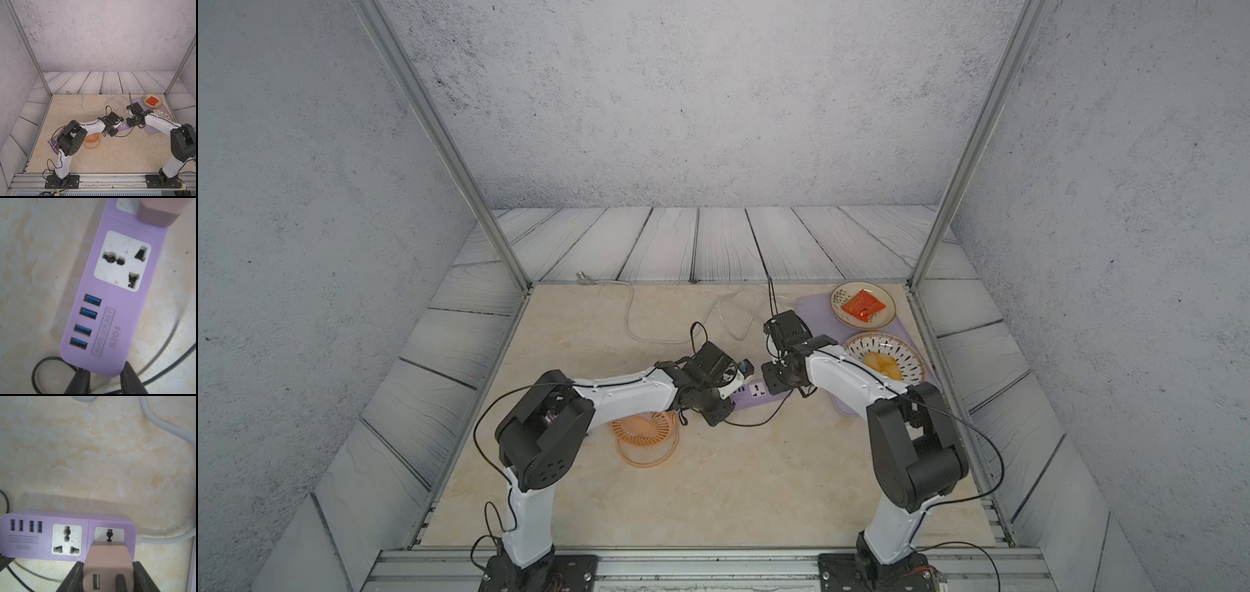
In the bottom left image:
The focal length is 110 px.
| end effector lateral offset to the lavender power strip at pixel (29, 549) | Left: 9.1 cm |
| fingertip distance (the pinkish plug cube at pixel (107, 558)) | 0.6 cm |
